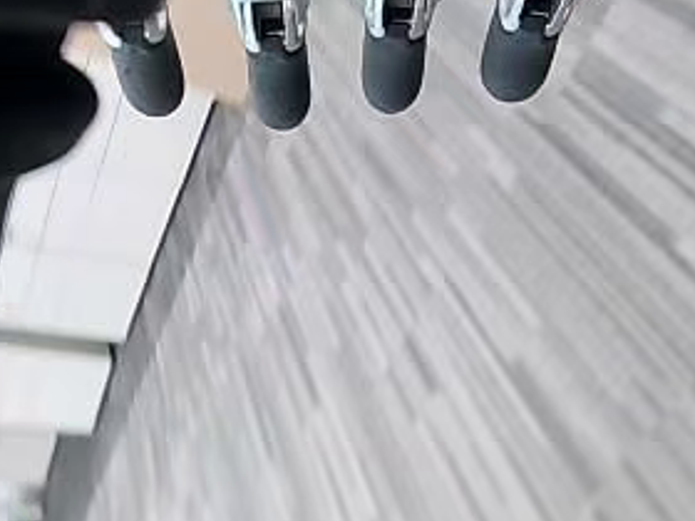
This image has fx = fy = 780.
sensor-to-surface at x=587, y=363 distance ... 3.2 ft
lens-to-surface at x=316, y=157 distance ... 5.2 ft
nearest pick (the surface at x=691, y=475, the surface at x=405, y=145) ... the surface at x=691, y=475
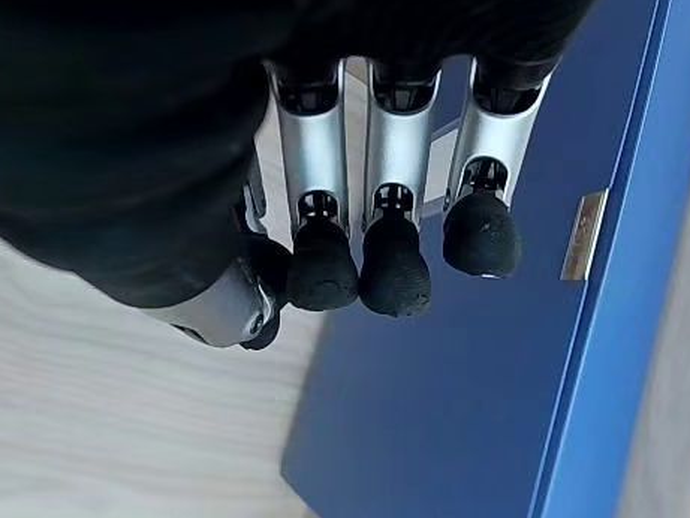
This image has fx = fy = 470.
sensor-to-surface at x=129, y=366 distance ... 0.9 ft
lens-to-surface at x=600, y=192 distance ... 0.7 ft
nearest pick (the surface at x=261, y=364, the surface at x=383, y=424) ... the surface at x=383, y=424
